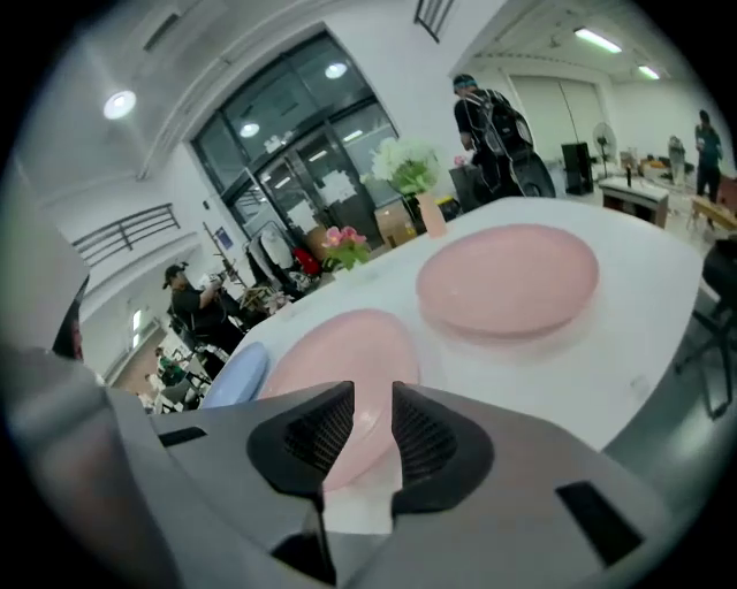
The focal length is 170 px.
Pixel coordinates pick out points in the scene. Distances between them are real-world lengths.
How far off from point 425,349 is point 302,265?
357.1 cm

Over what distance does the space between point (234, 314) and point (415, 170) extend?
2.901m

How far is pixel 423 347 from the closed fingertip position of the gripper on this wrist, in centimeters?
12.8

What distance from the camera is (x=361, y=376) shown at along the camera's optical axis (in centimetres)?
22.5

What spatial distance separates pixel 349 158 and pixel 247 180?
221.6 centimetres

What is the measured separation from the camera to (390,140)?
325mm

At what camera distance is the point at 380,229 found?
261.8 centimetres

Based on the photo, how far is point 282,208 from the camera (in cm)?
315.3

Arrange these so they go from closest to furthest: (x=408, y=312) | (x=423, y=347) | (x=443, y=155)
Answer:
(x=423, y=347)
(x=408, y=312)
(x=443, y=155)

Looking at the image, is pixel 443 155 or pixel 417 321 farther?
pixel 443 155

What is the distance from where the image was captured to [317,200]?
307.6 centimetres

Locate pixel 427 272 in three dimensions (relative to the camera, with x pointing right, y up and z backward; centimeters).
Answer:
(9.0, 4.4, -28.0)

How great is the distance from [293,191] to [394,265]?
363.5 centimetres

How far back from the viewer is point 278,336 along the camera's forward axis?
0.457 meters

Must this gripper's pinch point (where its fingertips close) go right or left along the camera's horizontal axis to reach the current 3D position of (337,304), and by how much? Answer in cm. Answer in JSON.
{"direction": "left", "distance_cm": 8.1}

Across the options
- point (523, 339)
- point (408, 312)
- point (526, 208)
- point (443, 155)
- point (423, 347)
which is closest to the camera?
point (523, 339)

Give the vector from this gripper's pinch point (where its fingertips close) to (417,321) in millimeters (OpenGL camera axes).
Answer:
(71, 19, -145)

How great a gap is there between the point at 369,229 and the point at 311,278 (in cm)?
161.3

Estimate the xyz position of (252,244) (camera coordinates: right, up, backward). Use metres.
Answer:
(-2.406, 1.084, -2.984)

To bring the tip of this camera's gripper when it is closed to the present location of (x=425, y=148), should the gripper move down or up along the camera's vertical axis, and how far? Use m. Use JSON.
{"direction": "up", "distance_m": 0.366}

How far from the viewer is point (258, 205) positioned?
3.121 metres

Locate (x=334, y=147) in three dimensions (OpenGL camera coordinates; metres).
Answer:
(-0.708, 2.738, -2.534)

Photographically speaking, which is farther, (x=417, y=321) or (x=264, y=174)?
(x=264, y=174)

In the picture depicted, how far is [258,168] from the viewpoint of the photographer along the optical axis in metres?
2.622

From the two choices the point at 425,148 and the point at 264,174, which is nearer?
the point at 425,148

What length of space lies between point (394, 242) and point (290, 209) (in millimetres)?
2311

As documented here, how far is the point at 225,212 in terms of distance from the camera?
2.956 meters
